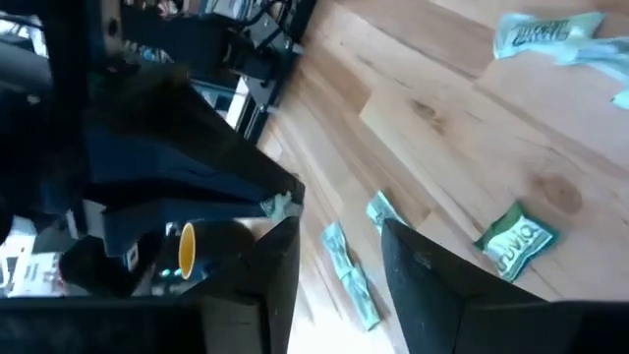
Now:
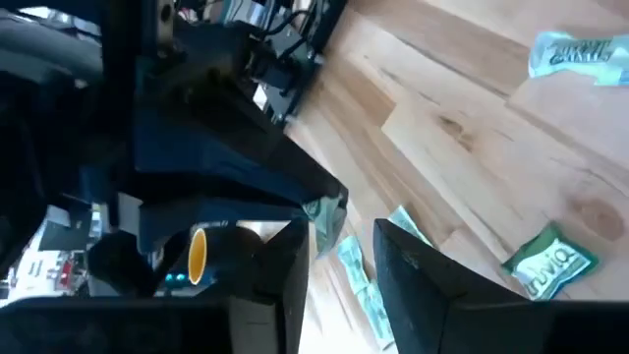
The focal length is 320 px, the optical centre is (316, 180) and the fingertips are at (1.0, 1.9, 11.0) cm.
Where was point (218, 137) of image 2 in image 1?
[173, 145]
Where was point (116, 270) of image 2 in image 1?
[90, 273]
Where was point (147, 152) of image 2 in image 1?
[102, 165]
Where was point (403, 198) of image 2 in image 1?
[382, 183]
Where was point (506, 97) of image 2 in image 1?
[474, 80]
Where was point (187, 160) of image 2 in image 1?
[143, 169]
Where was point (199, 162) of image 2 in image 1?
[155, 170]
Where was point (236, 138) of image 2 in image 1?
[191, 145]
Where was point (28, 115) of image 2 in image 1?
out of view
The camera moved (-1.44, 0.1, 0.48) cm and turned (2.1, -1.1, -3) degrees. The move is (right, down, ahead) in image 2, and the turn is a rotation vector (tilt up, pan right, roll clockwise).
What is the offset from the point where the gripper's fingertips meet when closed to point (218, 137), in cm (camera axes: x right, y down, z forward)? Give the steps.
Match in image 1: (173, 145)
Lens distortion: small
Corrected for the turn = (173, 145) rotated by (-2.1, 1.1, 3) degrees = (183, 150)
Disparity in x = 183 - 218 = -35 px
Pixels from centre = 183 - 316 = -133 px
Depth = (focal length * move right - pixels from centre * move ahead) / disparity = (320 * (-1.44) - (-133) * 0.48) / (-35) = (-460.8 - (-63.84)) / (-35) = -396.96 / (-35) = 11.3 cm
Right of the camera = (x - centre x) * depth / focal length = (218 - 316) * 11.3 / 320 = -3.5 cm
Down from the camera = (y - centre y) * depth / focal length = (137 - 180) * 11.3 / 320 = -1.5 cm
From the fingertips = (right, down, depth) - fingertips = (-3.5, -1.5, 11.3) - (1.0, 1.9, 11.0) = (-4.5, -3.4, 0.3) cm
If I closed now, would that point be between the fingertips? no
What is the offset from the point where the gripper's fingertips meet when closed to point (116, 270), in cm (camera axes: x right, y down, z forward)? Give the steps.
Match in image 1: (90, 273)
Lens distortion: small
Corrected for the turn = (90, 273) rotated by (-2.1, 1.1, 3) degrees = (92, 273)
Disparity in x = 92 - 116 = -24 px
Pixels from centre = 92 - 316 = -224 px
Depth = (focal length * move right - pixels from centre * move ahead) / disparity = (320 * (-1.44) - (-224) * 0.48) / (-24) = (-460.8 - (-107.52)) / (-24) = -353.28 / (-24) = 14.7 cm
Right of the camera = (x - centre x) * depth / focal length = (116 - 316) * 14.7 / 320 = -9.2 cm
Down from the camera = (y - centre y) * depth / focal length = (270 - 180) * 14.7 / 320 = 4.1 cm
From the fingertips = (right, down, depth) - fingertips = (-9.2, 4.1, 14.7) - (1.0, 1.9, 11.0) = (-10.2, 2.2, 3.7) cm
If I closed now, would that point be between the fingertips? no
